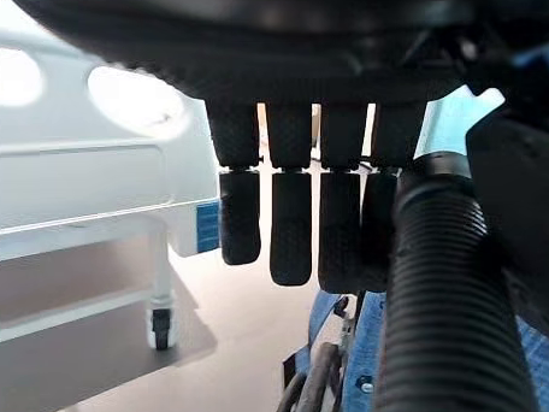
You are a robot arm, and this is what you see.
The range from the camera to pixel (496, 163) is 6 cm.
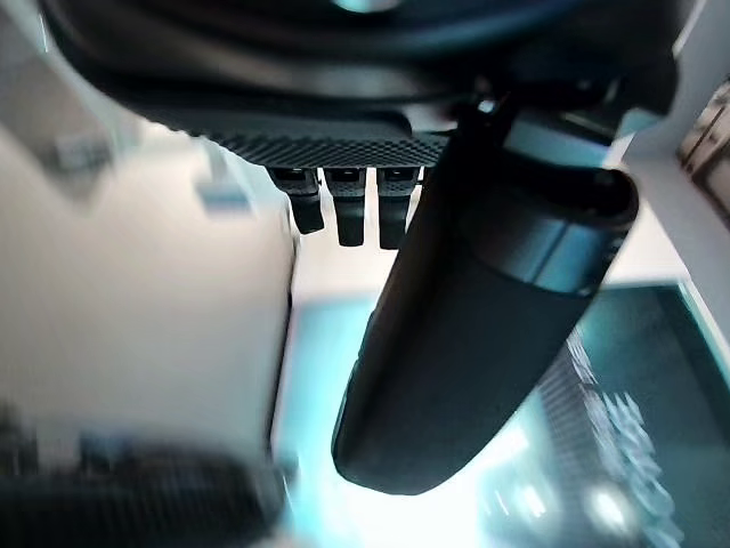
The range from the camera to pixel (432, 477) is 8 cm.
